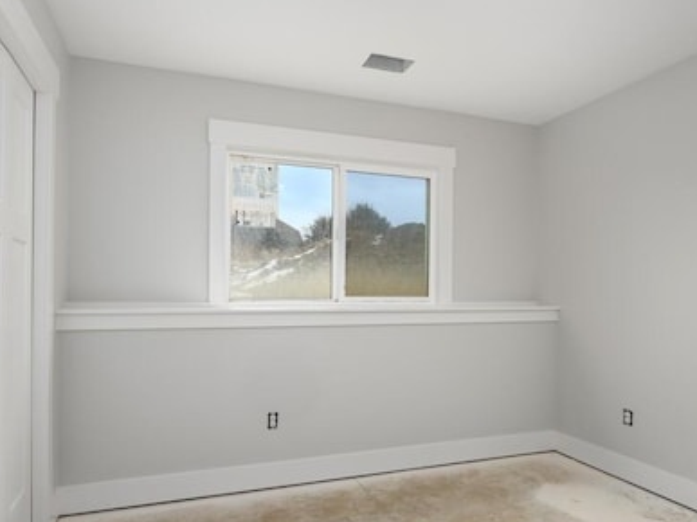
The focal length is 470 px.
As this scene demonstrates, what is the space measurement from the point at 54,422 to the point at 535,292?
11.0 ft

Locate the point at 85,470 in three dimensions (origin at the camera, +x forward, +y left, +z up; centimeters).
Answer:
(232, 138, -110)

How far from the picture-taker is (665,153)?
2.86 metres

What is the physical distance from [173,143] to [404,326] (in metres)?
1.83

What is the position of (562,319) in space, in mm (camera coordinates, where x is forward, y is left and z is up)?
(3495, -1569, -443)

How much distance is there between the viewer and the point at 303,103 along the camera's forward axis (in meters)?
3.07

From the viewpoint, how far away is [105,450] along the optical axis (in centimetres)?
236

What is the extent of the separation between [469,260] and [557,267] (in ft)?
2.19

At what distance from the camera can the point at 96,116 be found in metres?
2.62

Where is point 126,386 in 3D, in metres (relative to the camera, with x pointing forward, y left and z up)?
(2.42, 1.19, -0.68)

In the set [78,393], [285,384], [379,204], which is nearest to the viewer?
[78,393]

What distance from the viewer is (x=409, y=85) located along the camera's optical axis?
305 centimetres

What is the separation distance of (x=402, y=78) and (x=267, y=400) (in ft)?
6.91

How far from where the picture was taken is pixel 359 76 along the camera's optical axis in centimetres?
290

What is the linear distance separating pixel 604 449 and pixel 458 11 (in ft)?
9.15

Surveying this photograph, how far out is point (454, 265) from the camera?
3.47m

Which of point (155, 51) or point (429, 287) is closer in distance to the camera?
point (155, 51)

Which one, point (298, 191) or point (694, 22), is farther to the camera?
point (298, 191)

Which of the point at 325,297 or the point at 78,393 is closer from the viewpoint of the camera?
the point at 78,393

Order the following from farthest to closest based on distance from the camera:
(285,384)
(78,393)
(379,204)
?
(379,204) → (285,384) → (78,393)

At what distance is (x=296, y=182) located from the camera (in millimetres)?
3133

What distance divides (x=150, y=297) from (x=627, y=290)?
9.64ft

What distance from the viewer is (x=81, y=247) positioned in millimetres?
2559
